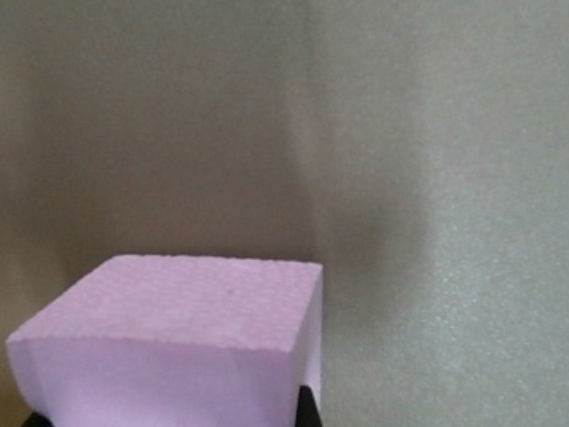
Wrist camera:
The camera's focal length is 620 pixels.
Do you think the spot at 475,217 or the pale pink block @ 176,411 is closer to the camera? the pale pink block @ 176,411
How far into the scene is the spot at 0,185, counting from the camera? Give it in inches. 7.0 in
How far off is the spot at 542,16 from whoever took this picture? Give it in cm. 15.7 cm
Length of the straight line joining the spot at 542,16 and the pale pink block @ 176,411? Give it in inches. 5.0 in
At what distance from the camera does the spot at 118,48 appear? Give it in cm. 16.7 cm
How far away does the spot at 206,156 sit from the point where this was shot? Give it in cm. 17.1 cm
